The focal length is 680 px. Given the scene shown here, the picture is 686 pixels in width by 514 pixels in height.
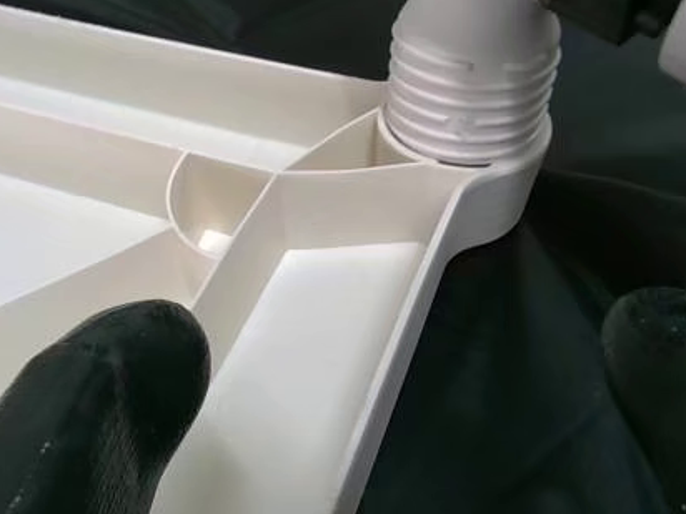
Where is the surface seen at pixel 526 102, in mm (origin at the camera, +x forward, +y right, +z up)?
(196, 53, 44)

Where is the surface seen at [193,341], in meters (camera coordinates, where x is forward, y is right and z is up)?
(0.094, -0.021, -0.012)

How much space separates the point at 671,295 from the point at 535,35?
0.115 meters

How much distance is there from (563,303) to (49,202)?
184mm

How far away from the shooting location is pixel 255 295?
0.670ft

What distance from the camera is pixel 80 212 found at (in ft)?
0.781

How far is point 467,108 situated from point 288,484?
0.373ft

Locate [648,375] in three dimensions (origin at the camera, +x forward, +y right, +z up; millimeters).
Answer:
(88, 40, -15)

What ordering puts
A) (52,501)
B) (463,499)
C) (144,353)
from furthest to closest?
(463,499) > (144,353) > (52,501)

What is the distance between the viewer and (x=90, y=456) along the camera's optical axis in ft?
0.213

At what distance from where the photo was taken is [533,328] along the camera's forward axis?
22.6cm

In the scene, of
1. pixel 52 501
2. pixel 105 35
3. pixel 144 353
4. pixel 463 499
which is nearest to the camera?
pixel 52 501

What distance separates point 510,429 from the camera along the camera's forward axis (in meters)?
0.200

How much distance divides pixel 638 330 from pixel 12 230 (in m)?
0.209

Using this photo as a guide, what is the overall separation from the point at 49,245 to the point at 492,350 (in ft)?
0.495

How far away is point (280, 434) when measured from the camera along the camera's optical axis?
18.0 centimetres

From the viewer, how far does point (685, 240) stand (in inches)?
9.92

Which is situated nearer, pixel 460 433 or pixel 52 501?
pixel 52 501

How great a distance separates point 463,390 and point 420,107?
0.087 m

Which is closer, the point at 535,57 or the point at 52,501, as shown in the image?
the point at 52,501

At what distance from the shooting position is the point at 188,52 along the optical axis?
0.809ft

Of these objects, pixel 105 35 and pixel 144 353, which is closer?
pixel 144 353

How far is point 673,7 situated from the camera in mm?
127
